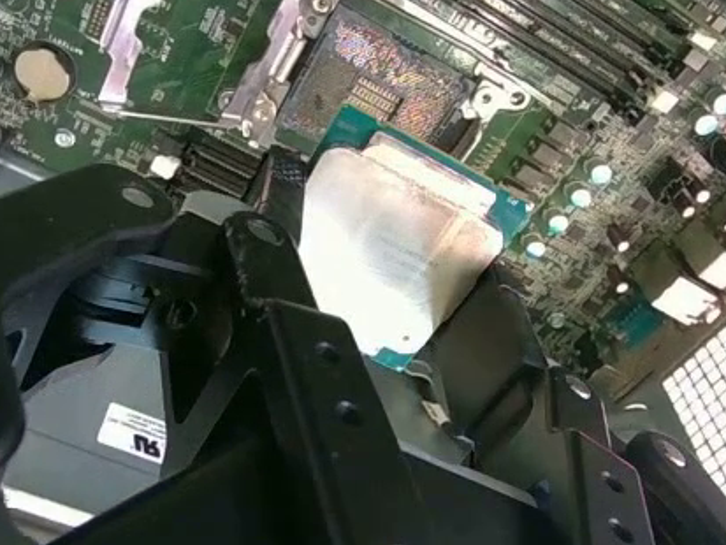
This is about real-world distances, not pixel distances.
distance between the spot at <9, 104> and the spot at <677, 299> ... 27.6 cm.
point-to-point distance the spot at <610, 178>–the spot at <53, 280> ... 24.9 cm.
the spot at <660, 81> z-depth ... 25.4 cm.
the spot at <610, 178> distance from viewpoint ... 28.7 cm.
the spot at <20, 192> range from camera ... 8.9 cm.
depth of the spot at <53, 280> ... 8.2 cm.
depth at the spot at <236, 60> ... 25.7 cm.
depth to the spot at <9, 104> ... 26.6 cm.
